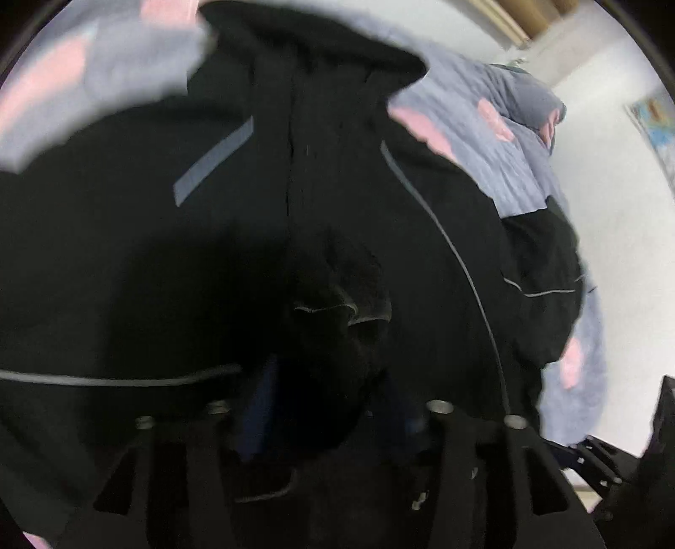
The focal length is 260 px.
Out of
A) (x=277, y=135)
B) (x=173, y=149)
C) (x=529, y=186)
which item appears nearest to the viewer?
(x=173, y=149)

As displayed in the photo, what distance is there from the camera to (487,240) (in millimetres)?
264

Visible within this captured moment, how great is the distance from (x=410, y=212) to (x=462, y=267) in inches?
2.94

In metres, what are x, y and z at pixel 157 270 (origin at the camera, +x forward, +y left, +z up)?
(0.122, 0.098, 0.010)

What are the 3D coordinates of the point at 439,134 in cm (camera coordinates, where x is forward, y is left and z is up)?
(31.2, -15.4, 22.4)

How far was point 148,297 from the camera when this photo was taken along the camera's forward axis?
0.118m

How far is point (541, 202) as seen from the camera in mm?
474

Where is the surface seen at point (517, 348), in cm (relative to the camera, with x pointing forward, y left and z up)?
(24.7, -21.5, -7.1)

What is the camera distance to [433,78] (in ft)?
1.217

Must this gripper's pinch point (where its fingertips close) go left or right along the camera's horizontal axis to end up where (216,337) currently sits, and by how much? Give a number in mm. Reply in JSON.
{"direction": "left", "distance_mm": 65}

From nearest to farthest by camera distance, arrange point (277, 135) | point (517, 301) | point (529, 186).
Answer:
point (277, 135)
point (517, 301)
point (529, 186)

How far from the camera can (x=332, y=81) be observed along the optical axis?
20.7cm

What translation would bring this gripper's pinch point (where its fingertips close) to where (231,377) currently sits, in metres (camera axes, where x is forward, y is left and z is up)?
(0.002, 0.057, -0.015)

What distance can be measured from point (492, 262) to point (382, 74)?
0.258 metres

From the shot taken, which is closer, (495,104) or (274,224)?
(274,224)

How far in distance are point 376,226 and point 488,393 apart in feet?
0.652

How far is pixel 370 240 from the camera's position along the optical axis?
0.191 metres

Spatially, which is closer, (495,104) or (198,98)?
(198,98)

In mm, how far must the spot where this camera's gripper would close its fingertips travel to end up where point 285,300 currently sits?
46

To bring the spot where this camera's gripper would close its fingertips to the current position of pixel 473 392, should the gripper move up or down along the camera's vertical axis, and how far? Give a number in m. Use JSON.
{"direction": "down", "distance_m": 0.064}

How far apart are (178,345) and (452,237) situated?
241 mm

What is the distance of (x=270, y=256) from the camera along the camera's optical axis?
0.513 ft

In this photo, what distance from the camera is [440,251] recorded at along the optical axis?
22.0cm

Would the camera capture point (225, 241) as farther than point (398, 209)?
No

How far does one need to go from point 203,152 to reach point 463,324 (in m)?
0.249

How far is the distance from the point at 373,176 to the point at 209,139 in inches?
5.26

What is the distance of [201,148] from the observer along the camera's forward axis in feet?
0.465
